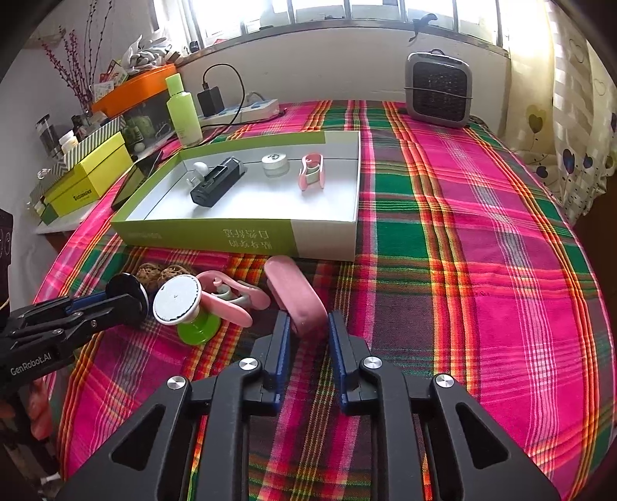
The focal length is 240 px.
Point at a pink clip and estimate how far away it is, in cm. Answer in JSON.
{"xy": [294, 295], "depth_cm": 12.5}
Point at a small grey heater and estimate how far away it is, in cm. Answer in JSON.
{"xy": [438, 80], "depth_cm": 25.7}
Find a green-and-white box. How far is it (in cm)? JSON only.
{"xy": [258, 225], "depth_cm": 14.6}
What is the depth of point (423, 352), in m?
0.111
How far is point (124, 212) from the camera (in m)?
0.201
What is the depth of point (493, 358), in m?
0.097
